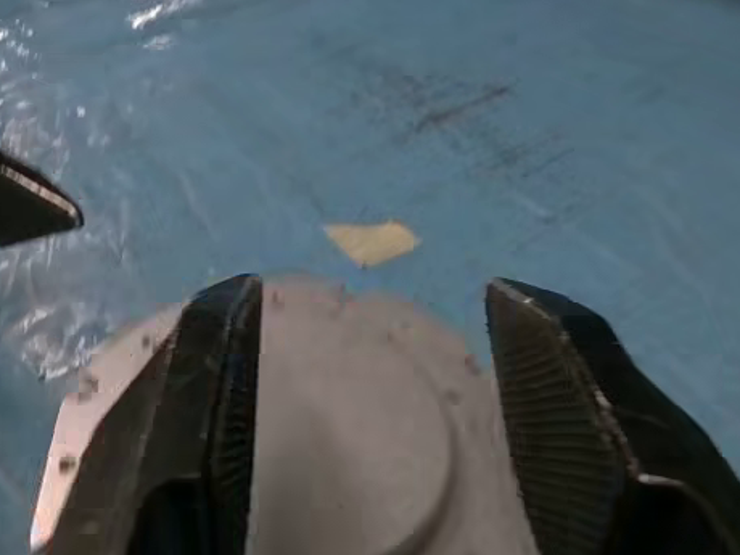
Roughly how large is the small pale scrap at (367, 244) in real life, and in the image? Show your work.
True size ~ 2.9 cm
Opposite edges: (337, 246), (419, 241)
Size in the image = sqrt((419 - 337)**2 + (246 - 241)**2) = 82 px
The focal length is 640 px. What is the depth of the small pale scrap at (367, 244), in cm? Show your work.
Distance = focal length * true size / size in the image = 640 * 2.9 / 82 = 22.6 cm
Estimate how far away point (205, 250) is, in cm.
23.2
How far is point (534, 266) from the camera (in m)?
0.209
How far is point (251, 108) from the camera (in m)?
0.305
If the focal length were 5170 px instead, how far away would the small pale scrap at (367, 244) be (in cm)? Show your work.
Distance = focal length * true size / size in the image = 5170 * 2.9 / 82 = 182.8 cm
